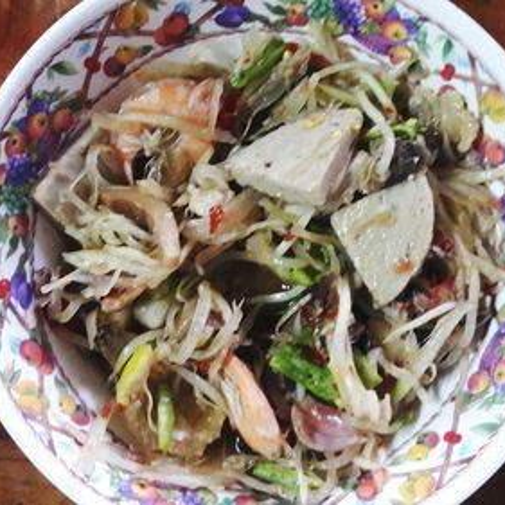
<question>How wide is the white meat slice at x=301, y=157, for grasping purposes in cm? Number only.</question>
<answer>2.5</answer>
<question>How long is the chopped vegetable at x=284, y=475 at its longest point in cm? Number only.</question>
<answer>2.0</answer>
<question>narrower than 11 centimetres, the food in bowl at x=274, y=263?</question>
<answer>No</answer>
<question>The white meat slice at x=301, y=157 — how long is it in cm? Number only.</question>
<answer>3.8</answer>
